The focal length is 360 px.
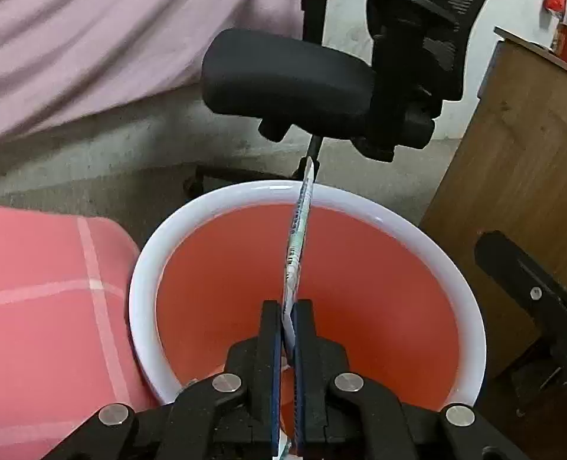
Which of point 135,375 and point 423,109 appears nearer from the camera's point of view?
point 135,375

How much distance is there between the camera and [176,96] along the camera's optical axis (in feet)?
3.303

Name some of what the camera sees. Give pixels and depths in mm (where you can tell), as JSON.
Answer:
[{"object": "flattened toothpaste tube", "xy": [300, 229]}, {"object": "pink checked cushion", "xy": [2, 293], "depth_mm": 184}, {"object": "wooden counter", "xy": [556, 158], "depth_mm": 496}, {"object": "black office chair", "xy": [373, 58]}, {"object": "bare concrete floor", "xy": [90, 181], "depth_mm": 1034}]

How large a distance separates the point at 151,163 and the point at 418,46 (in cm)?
93.1

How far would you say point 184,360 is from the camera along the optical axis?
0.715 feet

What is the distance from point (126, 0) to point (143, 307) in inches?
32.49

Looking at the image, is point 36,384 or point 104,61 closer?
point 36,384

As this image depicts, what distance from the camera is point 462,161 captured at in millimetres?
666

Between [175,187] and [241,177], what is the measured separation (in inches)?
9.30

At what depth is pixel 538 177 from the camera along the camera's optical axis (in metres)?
0.535

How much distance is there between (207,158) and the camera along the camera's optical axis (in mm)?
1228

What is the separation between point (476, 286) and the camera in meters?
0.684

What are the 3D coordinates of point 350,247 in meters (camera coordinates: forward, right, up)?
(0.368, 0.069, -0.018)

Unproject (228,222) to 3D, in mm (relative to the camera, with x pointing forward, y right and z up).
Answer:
(328, -50, 7)

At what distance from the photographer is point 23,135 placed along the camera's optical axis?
0.754 metres

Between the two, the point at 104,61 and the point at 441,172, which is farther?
the point at 441,172

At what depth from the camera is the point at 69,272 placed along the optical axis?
21.8 centimetres

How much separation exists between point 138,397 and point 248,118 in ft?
3.711
